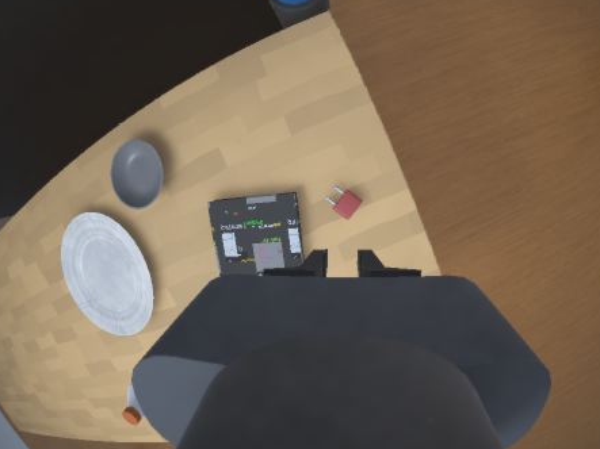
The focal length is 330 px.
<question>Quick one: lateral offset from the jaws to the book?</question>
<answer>12.1 cm to the left.</answer>
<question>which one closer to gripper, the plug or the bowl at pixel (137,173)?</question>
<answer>The plug.</answer>
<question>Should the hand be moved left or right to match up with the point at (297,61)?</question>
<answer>Left.</answer>
